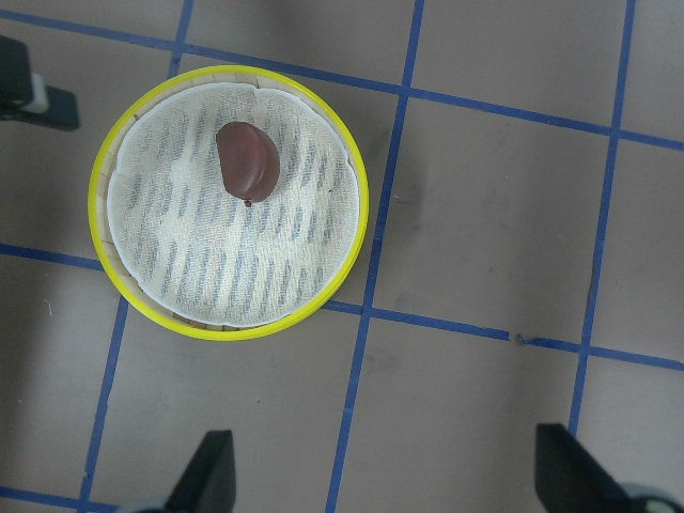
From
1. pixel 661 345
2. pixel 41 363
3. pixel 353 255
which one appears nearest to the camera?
pixel 353 255

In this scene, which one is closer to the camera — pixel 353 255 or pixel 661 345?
pixel 353 255

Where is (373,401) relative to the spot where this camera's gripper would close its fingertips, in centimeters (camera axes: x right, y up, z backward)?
(1.5, -9.3, -35.0)

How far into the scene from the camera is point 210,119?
427 mm

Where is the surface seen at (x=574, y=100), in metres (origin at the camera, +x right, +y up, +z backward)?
(0.247, 0.166, -0.538)

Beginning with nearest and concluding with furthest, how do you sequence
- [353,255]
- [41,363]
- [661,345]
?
[353,255]
[41,363]
[661,345]

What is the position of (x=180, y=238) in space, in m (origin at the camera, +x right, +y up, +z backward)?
(-0.143, 0.012, -0.419)

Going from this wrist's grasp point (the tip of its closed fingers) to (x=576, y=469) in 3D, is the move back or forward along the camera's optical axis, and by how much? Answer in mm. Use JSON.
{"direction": "back", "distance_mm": 39}

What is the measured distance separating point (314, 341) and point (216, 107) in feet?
0.805

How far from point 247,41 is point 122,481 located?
18.43 inches

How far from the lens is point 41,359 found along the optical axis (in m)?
0.492

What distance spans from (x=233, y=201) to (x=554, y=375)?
1.226 feet

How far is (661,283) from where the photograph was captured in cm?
53.3

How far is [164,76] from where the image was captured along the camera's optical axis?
51.3cm

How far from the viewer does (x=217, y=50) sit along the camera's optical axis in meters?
0.518

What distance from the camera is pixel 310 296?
16.54 inches

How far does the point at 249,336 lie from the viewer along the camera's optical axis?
0.415 m

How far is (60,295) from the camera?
496mm

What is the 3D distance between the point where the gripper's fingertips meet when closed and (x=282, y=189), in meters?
0.302

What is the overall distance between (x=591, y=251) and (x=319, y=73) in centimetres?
34.8

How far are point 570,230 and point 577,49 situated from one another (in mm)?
200

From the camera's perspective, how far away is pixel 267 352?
1.660 ft

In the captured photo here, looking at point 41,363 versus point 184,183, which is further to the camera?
point 41,363

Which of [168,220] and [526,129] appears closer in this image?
[168,220]

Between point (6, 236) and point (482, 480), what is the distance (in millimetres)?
546

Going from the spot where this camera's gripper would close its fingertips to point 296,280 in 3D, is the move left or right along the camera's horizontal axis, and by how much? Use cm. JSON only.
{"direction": "left", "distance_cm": 5.5}

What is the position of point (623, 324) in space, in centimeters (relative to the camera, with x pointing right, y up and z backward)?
(29.5, -7.6, -52.8)
